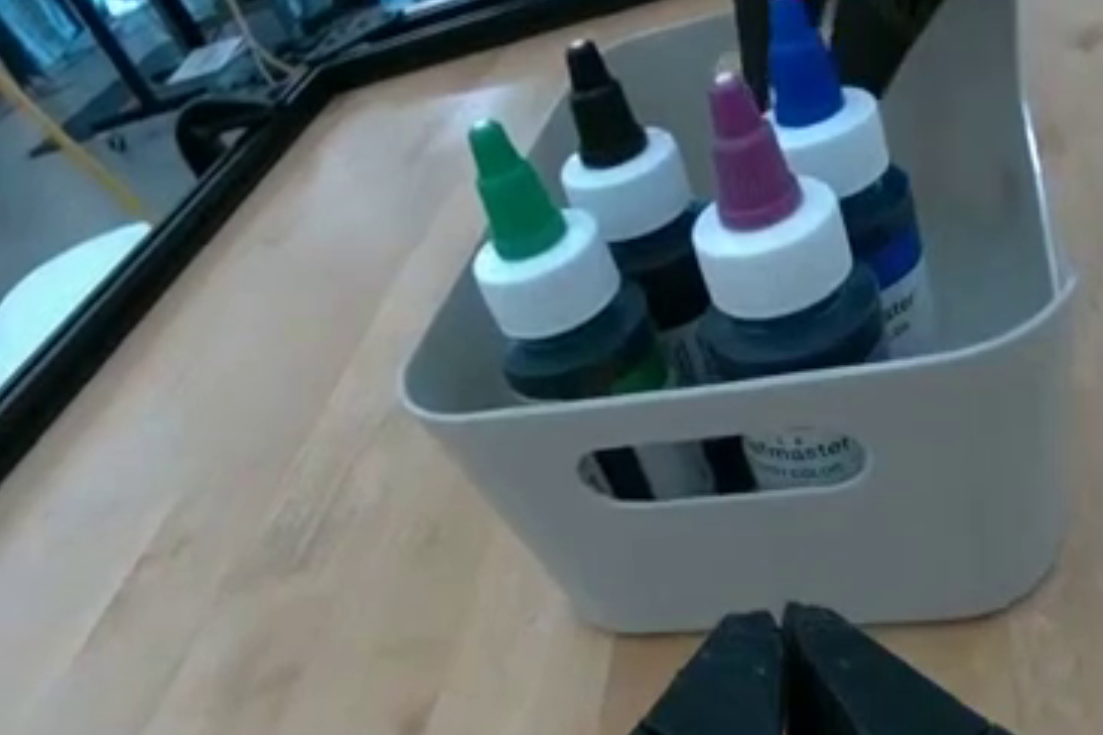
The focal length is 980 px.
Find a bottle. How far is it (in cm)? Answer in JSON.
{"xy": [796, 319], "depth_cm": 18.4}
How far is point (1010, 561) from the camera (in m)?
0.210
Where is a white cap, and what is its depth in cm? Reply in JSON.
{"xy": [554, 288], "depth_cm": 19.4}
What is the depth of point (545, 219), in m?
0.193
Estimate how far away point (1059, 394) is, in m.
0.183
